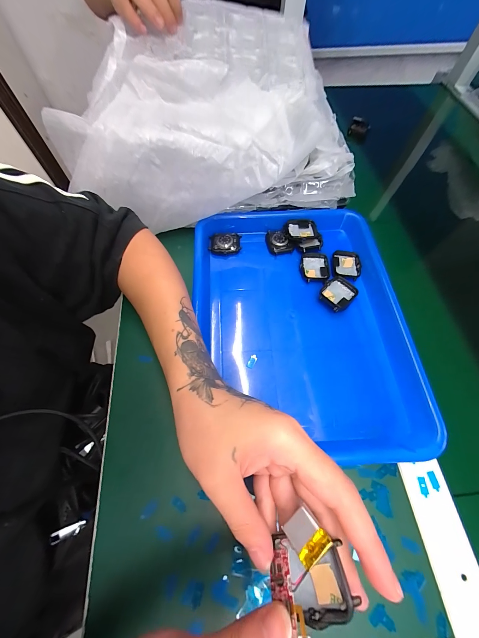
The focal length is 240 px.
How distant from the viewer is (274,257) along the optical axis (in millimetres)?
366

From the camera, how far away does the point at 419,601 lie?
0.201 meters

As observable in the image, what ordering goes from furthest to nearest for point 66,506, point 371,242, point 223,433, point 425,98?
point 425,98, point 371,242, point 66,506, point 223,433

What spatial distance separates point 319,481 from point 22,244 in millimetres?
290

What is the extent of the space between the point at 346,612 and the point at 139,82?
474mm

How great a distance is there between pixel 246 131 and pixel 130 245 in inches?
7.59

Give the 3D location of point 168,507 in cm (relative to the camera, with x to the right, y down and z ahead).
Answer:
(-6.8, 18.3, 22.8)

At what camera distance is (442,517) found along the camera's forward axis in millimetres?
228

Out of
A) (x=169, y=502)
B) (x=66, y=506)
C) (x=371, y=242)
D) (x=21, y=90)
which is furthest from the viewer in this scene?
(x=21, y=90)

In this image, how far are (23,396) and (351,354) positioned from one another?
0.390 metres

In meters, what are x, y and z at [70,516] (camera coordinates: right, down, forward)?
(-0.193, 0.226, 0.266)

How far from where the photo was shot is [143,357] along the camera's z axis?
0.954 feet

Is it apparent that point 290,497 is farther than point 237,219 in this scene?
No

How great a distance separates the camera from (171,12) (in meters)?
0.388

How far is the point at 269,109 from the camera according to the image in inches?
11.76

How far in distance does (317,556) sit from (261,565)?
0.035 metres

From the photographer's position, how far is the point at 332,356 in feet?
1.035

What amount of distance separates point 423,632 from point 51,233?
463 mm

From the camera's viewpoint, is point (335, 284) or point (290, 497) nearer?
point (290, 497)

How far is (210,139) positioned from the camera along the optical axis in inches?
11.38

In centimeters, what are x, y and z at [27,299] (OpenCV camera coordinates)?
(-21.0, -1.8, 23.6)

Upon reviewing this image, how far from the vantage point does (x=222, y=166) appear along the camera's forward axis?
0.303 m

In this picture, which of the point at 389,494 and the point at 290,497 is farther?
the point at 389,494
